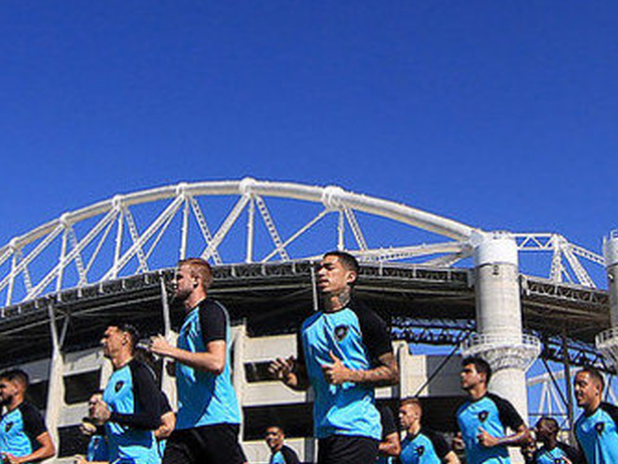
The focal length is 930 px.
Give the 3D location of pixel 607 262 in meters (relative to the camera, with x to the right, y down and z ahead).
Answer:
(14.22, 1.42, 42.83)

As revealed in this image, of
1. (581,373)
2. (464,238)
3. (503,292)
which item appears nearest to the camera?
(581,373)

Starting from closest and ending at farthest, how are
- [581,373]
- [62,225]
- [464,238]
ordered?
1. [581,373]
2. [464,238]
3. [62,225]

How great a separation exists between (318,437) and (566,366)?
151ft

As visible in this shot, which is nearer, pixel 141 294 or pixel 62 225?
pixel 141 294

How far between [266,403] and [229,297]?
19.9ft

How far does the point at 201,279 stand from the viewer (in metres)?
6.59

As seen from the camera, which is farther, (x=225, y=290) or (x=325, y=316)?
(x=225, y=290)

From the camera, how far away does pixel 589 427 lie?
814cm

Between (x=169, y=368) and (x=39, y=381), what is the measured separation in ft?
38.3

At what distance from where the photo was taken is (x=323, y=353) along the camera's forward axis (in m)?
5.92

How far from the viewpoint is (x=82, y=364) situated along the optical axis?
4898cm

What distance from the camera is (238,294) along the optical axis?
47.1m

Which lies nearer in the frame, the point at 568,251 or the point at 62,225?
the point at 568,251

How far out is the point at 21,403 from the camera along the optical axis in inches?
353

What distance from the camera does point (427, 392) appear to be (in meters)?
43.6

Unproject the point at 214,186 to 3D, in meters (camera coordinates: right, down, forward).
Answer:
(-5.71, -2.77, 59.77)

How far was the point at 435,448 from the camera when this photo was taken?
9.80 meters

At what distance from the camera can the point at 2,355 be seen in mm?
59788

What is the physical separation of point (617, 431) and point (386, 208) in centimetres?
4735

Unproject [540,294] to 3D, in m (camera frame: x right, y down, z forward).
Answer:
(11.31, 3.02, 44.33)

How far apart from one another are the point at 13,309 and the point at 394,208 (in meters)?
21.2

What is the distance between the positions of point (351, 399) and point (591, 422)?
3.46 m
